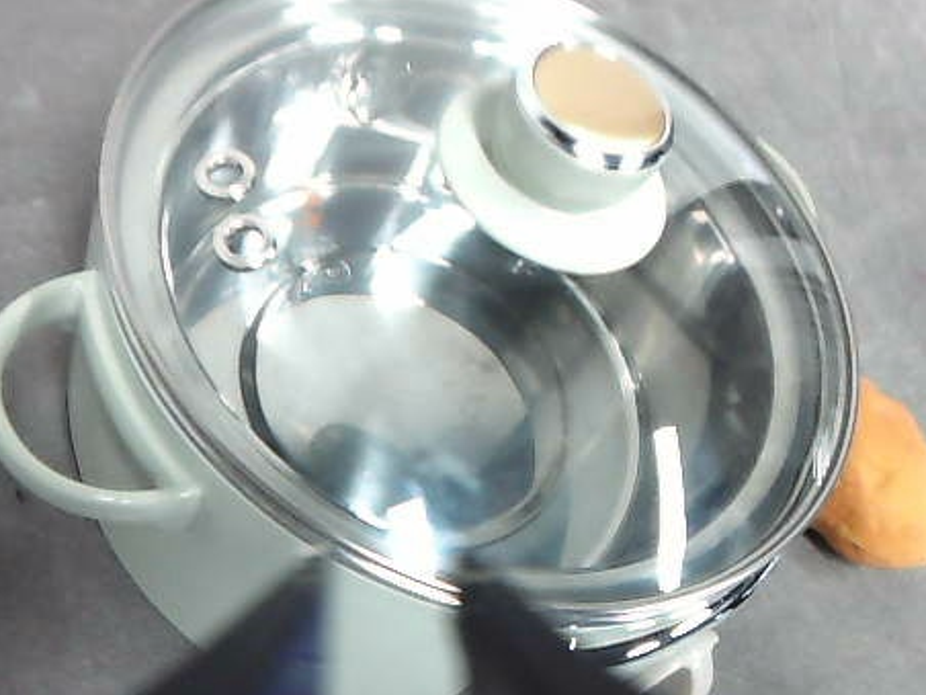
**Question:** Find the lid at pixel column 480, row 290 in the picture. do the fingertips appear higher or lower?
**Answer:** lower

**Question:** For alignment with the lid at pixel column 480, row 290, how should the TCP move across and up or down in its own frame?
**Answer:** right 3.8 cm; down 2.9 cm

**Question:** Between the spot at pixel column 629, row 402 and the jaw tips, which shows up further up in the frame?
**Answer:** the spot at pixel column 629, row 402

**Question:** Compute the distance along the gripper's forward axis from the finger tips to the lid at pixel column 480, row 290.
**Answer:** 28.0 cm

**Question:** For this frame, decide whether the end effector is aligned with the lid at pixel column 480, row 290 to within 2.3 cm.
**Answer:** no

